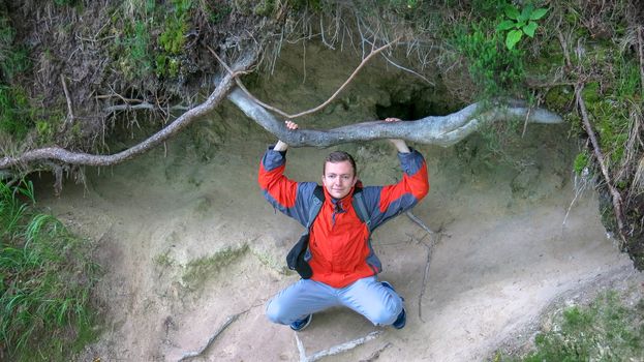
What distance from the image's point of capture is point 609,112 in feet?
12.2

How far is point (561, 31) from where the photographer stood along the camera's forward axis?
150 inches

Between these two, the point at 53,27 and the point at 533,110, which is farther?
the point at 53,27

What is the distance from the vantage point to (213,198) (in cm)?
526

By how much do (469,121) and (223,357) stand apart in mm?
2358

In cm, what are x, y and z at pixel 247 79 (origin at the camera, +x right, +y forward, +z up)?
(-52, 477, 72)

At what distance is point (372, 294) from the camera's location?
4336 millimetres

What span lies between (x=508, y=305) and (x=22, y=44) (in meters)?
3.96

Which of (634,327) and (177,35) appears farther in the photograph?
(177,35)

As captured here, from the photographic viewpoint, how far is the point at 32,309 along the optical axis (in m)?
5.01

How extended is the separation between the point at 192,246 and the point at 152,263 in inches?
13.7

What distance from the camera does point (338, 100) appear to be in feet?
16.9

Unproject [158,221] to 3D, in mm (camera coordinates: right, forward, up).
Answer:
(-1264, 5242, -316)

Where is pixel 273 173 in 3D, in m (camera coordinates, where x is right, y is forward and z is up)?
(-0.31, 4.32, 0.05)

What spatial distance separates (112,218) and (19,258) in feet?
2.37

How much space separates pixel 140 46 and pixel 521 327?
9.98ft

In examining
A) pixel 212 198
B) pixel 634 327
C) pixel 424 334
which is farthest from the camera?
pixel 212 198

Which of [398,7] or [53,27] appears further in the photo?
[53,27]

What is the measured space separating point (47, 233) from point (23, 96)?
104 cm

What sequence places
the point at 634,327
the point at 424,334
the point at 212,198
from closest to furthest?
the point at 634,327 < the point at 424,334 < the point at 212,198

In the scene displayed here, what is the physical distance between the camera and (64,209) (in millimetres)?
5391

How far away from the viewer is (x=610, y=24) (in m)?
3.73

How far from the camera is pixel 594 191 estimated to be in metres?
4.15
